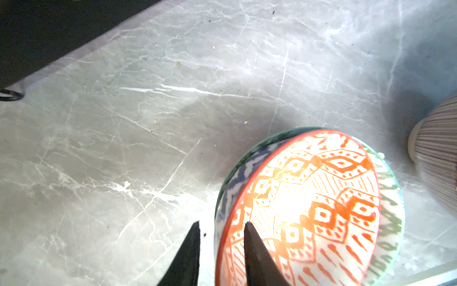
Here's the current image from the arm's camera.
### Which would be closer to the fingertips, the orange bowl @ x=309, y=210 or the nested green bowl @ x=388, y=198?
orange bowl

